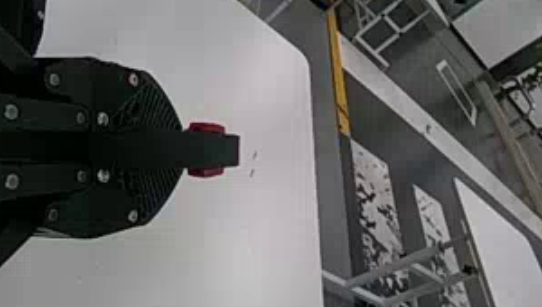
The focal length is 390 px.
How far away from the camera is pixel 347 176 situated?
7.561 ft

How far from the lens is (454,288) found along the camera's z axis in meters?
2.536

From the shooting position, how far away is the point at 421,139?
11.715 feet

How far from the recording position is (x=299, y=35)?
112.14 inches

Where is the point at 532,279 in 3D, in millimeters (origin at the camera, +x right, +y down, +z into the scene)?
(903, 436, 1286)

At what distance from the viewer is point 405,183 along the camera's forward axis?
2.823 m

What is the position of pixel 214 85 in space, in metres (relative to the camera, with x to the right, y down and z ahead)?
(-0.091, -0.110, 0.644)

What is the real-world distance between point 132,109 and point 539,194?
713.8 cm

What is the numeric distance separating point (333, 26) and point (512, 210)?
331.3 cm

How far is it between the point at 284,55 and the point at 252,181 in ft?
1.264

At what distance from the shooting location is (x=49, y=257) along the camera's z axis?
36.3 cm

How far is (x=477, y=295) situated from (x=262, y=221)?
281.1 cm

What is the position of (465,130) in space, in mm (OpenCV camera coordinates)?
(2555, -298, 4950)

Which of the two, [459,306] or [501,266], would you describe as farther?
[459,306]

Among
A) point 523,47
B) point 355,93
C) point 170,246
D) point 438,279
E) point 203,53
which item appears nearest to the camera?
point 170,246

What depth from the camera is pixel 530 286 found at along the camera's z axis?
124.0 centimetres

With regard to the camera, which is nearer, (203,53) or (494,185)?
(203,53)

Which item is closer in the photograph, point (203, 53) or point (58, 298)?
point (58, 298)

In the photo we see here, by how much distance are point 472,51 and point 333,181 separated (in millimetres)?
6481

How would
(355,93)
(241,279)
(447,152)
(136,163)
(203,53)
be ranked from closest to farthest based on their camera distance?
(136,163) → (241,279) → (203,53) → (355,93) → (447,152)

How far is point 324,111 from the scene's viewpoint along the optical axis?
8.233 feet

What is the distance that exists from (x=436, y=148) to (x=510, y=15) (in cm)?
468.1

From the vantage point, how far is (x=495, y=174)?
494.1 centimetres
